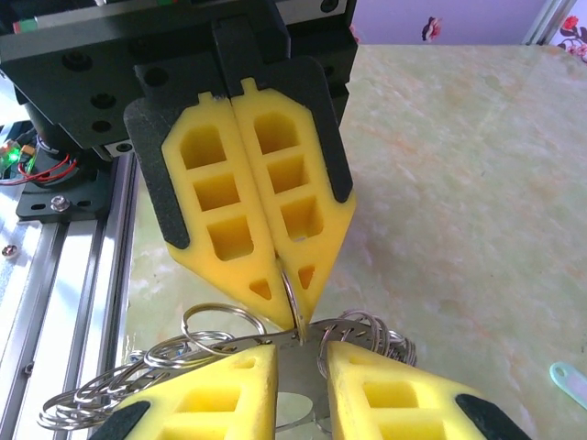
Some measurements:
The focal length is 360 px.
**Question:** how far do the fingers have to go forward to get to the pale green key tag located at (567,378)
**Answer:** 11.2 centimeters

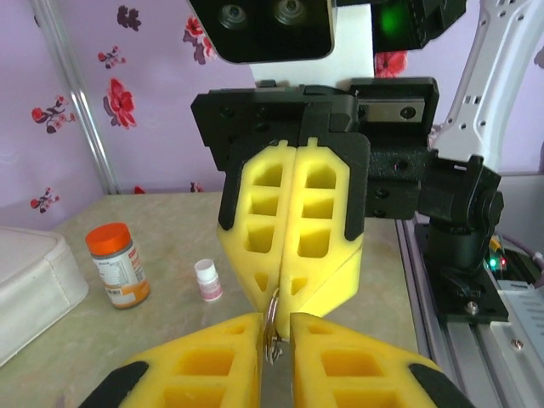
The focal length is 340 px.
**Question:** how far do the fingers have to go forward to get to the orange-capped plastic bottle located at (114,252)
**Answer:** 26.1 centimeters

